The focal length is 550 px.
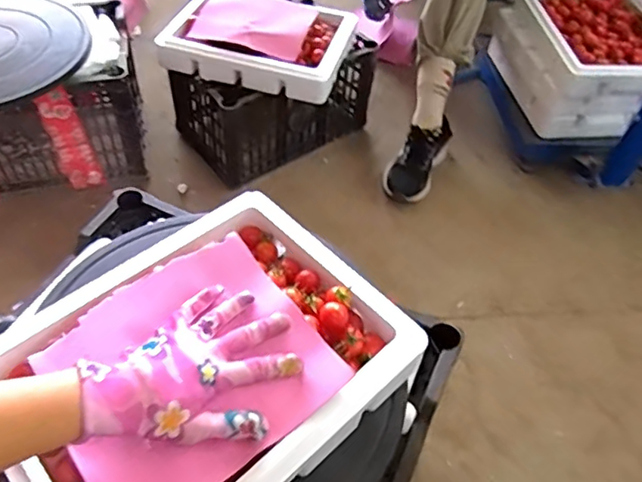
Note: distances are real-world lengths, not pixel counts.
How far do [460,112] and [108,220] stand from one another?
38.89 inches

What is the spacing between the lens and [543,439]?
2.926 ft

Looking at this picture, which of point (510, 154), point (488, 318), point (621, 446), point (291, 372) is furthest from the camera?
point (510, 154)

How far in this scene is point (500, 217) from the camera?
3.840 feet

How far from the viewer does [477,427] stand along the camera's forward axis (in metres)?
0.897

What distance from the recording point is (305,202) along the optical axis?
3.970 feet

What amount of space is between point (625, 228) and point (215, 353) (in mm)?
1041

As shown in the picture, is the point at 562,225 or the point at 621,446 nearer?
the point at 621,446

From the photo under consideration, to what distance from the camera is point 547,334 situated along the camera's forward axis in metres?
1.002

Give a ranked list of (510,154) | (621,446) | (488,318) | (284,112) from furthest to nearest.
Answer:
1. (510,154)
2. (284,112)
3. (488,318)
4. (621,446)

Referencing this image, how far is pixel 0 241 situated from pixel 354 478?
0.923 meters

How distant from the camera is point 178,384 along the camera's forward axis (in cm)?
42.3

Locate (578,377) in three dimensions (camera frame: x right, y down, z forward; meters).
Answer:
(0.426, 0.226, 0.955)

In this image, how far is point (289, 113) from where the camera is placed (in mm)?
1159

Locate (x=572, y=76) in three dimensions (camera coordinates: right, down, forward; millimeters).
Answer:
(499, -328, 1117)

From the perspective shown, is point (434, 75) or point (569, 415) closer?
point (569, 415)

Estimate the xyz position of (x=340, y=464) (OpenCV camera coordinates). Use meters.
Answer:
(0.017, 0.200, 0.505)

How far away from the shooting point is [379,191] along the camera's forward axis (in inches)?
48.42

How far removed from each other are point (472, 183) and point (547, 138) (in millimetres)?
198

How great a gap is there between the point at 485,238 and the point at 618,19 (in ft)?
1.927

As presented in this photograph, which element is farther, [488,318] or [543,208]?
[543,208]

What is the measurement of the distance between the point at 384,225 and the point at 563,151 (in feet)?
1.487

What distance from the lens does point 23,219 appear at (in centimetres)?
112.0
